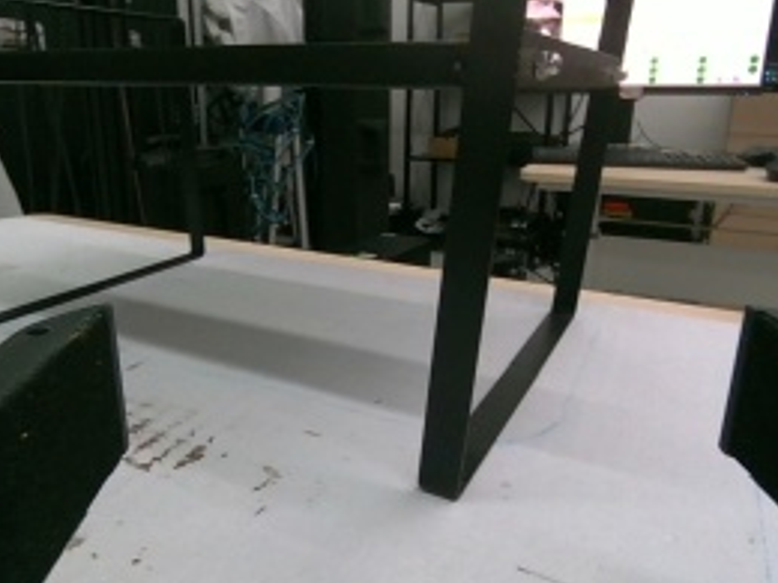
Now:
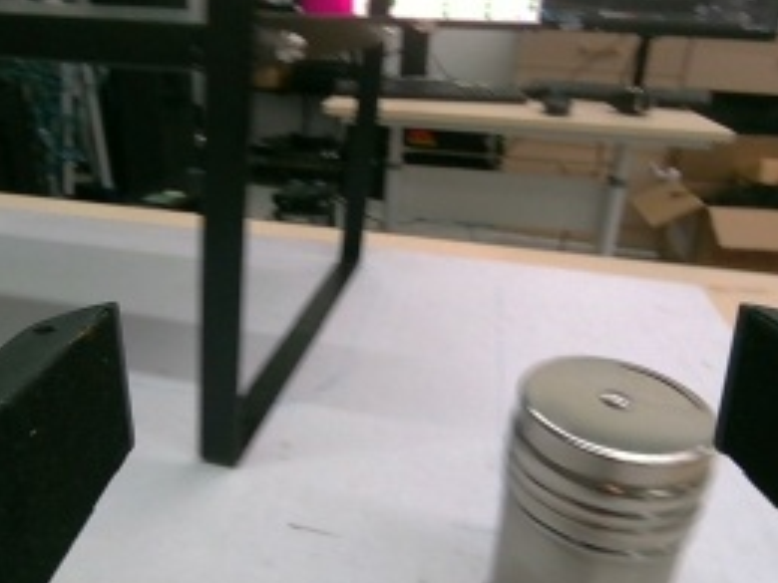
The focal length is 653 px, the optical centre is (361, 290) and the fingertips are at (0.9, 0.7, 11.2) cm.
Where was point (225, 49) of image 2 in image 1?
[489, 66]
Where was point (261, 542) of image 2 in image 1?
[487, 580]
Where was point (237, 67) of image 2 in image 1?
[502, 82]
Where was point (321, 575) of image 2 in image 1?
out of view
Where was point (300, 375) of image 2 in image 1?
[518, 418]
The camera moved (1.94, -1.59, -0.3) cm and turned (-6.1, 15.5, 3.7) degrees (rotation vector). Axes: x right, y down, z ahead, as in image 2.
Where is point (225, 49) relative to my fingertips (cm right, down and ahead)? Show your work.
Same point in image 1: (489, 66)
Lens distortion: small
Without the rotation = (489, 66) rotated by (6.1, -15.5, -3.7) degrees = (295, -14)
Parallax in x = 295 - 225 = 70 px
Pixels from centre = 295 - 361 = -66 px
Depth = (focal length * move right - pixels from centre * move ahead) / parallax = (653 * 1.94 - (-66) * (-0.3)) / 70 = (1266.82 - 19.8) / 70 = 1247.02 / 70 = 17.8 cm
Right of the camera = (x - centre x) * depth / focal length = (225 - 361) * 17.8 / 653 = -3.7 cm
Down from the camera = (y - centre y) * depth / focal length = (49 - 290) * 17.8 / 653 = -6.6 cm
From the fingertips = (right, down, depth) - fingertips = (-3.7, -6.6, 17.8) - (0.9, 0.7, 11.2) = (-4.6, -7.3, 6.6) cm
Would closing now pinch that exact spot? no
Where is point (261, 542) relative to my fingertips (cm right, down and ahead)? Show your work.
Same point in image 1: (487, 580)
Lens distortion: small
Without the rotation = (487, 580) rotated by (6.1, -15.5, -3.7) degrees = (322, 493)
Parallax in x = 322 - 261 = 61 px
Pixels from centre = 322 - 361 = -39 px
Depth = (focal length * move right - pixels from centre * move ahead) / parallax = (653 * 1.94 - (-39) * (-0.3)) / 61 = (1266.82 - 11.7) / 61 = 1255.12 / 61 = 20.6 cm
Right of the camera = (x - centre x) * depth / focal length = (261 - 361) * 20.6 / 653 = -3.2 cm
Down from the camera = (y - centre y) * depth / focal length = (542 - 290) * 20.6 / 653 = 7.9 cm
From the fingertips = (right, down, depth) - fingertips = (-3.2, 7.9, 20.6) - (0.9, 0.7, 11.2) = (-4.1, 7.2, 9.4) cm
Would closing now pinch that exact spot? no
